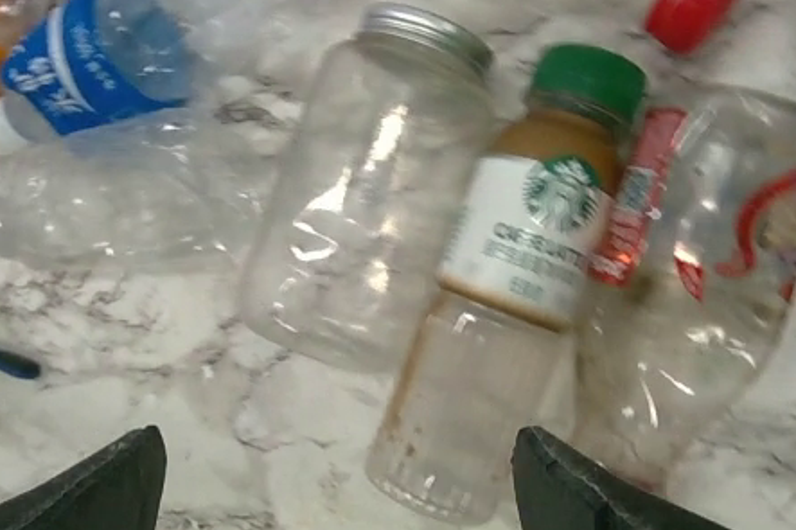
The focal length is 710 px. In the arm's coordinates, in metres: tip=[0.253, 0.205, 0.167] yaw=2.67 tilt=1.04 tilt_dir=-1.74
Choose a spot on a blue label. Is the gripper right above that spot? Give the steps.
Blue label: pixel (60, 69)
Where the gripper would land: (485, 437)
Offset right in the image ≈ -0.191 m
Offset up in the image ≈ 0.171 m
Image right, in the arm's axes = (cos(yaw), sin(yaw)) = (cos(2.67), sin(2.67)) = (-0.891, 0.454)
Image up, in the arm's axes = (-sin(yaw), cos(yaw)) = (-0.454, -0.891)
Move = offset right · image right + offset up · image up = -0.191 · (-0.891, 0.454) + 0.171 · (-0.454, -0.891) = (0.093, -0.239) m
Target = tip + move = (0.253, 0.205) + (0.093, -0.239) = (0.346, -0.034) m
Distance to move = √(0.093² + (-0.239)²) = 0.256 m
Lined up (within 0.02 m)? 0.256 ≥ 0.02, so no
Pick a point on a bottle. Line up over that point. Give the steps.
Bottle: pixel (484, 358)
Where the gripper would land: (485, 437)
Offset right in the image ≈ 0.001 m
Offset up in the image ≈ 0.026 m
Image right, in the arm's axes = (cos(yaw), sin(yaw)) = (cos(2.67), sin(2.67)) = (-0.891, 0.454)
Image up, in the arm's axes = (-sin(yaw), cos(yaw)) = (-0.454, -0.891)
Move = offset right · image right + offset up · image up = 0.001 · (-0.891, 0.454) + 0.026 · (-0.454, -0.891) = (-0.013, -0.023) m
Target = tip + move = (0.253, 0.205) + (-0.013, -0.023) = (0.240, 0.182) m
Distance to move = √((-0.013)² + (-0.023)²) = 0.026 m
Lined up already (within 0.02 m)? 0.026 ≥ 0.02, so no
